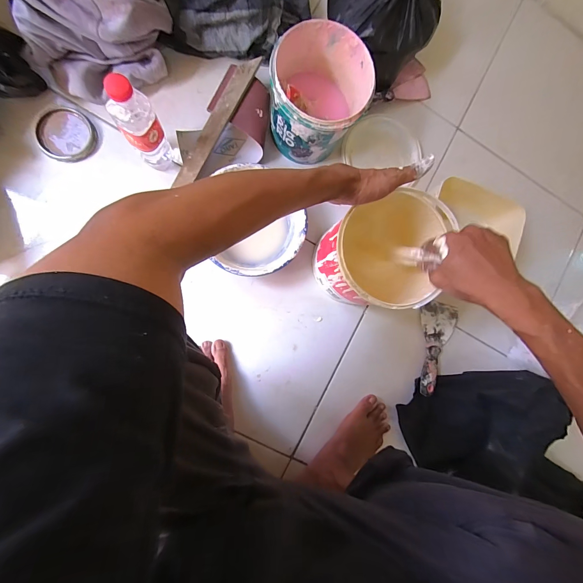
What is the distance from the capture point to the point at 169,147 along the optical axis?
543 millimetres

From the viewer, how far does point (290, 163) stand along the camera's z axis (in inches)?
23.19

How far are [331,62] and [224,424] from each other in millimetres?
596

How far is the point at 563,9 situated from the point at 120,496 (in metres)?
1.23

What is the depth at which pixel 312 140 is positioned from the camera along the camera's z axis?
499mm

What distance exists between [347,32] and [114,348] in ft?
1.85

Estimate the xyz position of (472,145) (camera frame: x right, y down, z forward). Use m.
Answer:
(0.408, -0.328, 0.645)

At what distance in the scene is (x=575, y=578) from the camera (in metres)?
0.22

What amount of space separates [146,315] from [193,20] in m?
0.61

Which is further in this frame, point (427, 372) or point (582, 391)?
point (427, 372)

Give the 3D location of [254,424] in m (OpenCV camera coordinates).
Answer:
(-0.071, 0.261, 0.562)

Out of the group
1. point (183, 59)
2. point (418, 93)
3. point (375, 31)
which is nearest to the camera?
point (375, 31)

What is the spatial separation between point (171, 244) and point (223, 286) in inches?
15.28

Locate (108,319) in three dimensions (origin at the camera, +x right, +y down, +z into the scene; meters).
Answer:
(-0.087, 0.014, 0.137)

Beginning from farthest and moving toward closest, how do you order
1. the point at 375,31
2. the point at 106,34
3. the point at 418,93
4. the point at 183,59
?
the point at 418,93 > the point at 183,59 > the point at 375,31 > the point at 106,34

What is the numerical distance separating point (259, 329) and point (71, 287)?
448mm

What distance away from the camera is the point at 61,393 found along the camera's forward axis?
11.4 cm

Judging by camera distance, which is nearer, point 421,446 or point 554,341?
point 554,341

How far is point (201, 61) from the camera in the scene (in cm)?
56.0

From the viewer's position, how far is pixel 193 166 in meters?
0.53

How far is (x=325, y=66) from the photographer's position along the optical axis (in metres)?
0.53

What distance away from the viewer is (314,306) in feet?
1.94

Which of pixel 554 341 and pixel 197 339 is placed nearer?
pixel 554 341
